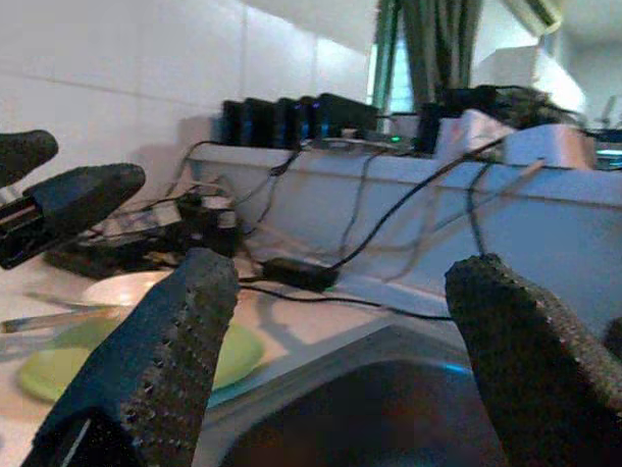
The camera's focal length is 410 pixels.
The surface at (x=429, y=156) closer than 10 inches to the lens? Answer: no
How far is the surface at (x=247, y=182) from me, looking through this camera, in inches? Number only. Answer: 34.4
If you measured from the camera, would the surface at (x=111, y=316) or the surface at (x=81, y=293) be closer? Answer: surface at (x=111, y=316)
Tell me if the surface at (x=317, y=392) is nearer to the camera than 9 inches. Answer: no
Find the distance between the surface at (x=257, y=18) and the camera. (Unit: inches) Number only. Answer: 42.1
